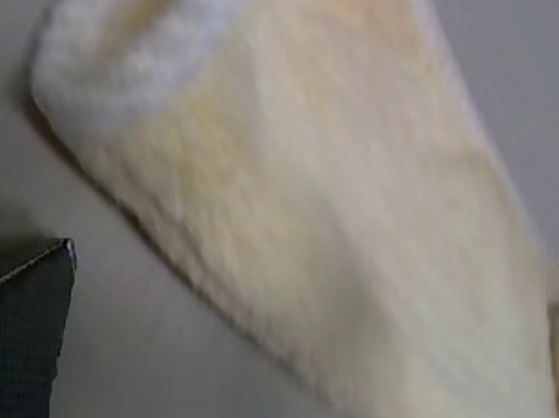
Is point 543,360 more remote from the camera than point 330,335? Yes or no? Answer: Yes
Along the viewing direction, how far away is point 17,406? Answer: The camera sees point 17,406 at a depth of 79 millimeters.
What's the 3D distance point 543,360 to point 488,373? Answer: The direct distance between point 543,360 and point 488,373 works out to 50 millimeters.
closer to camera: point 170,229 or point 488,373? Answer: In the depth comparison of point 170,229 and point 488,373, the closer one is point 170,229.
